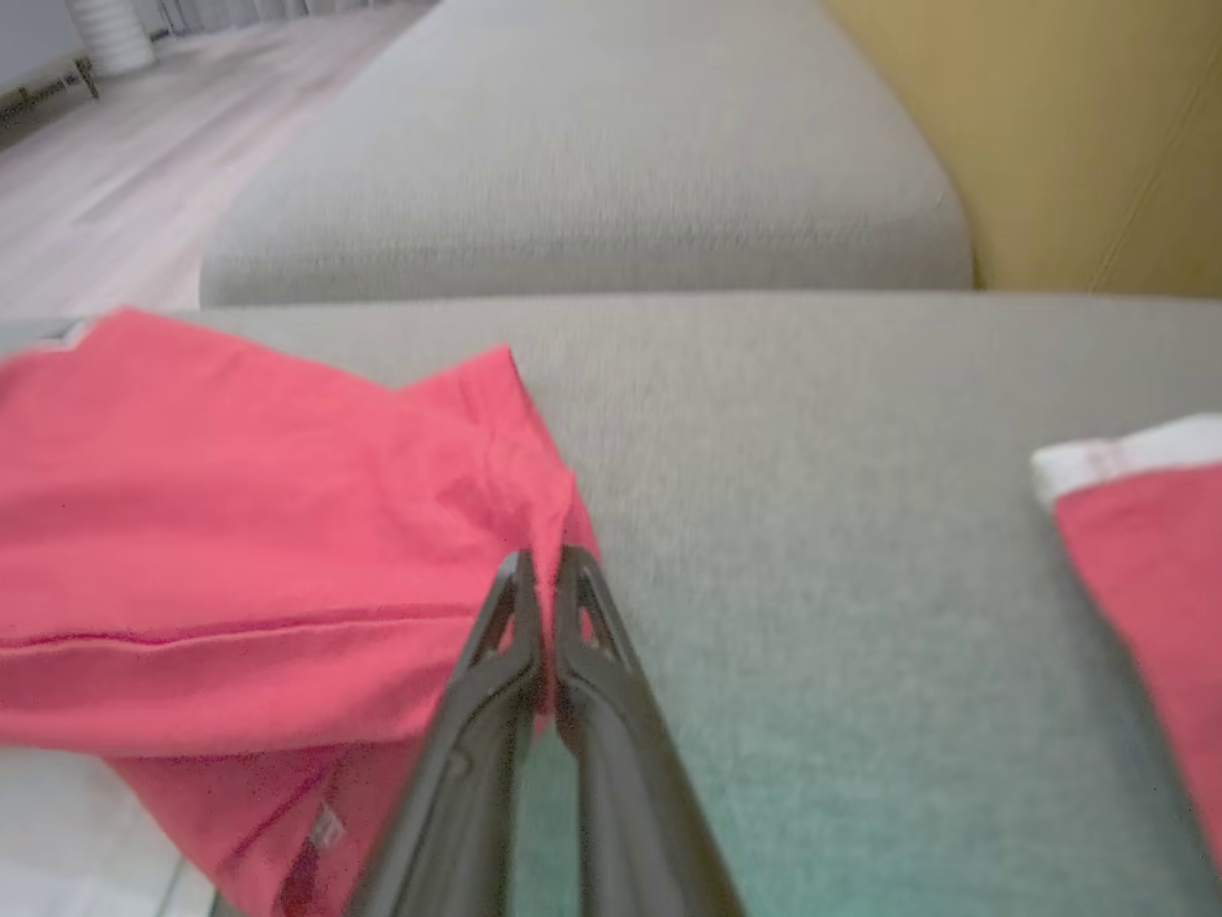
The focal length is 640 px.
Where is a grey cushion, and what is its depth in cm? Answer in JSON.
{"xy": [576, 145], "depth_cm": 43.8}
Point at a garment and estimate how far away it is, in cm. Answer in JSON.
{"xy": [155, 576], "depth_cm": 14.0}
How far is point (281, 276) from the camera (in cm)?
44.0
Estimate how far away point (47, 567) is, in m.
0.146
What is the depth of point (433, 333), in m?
0.269
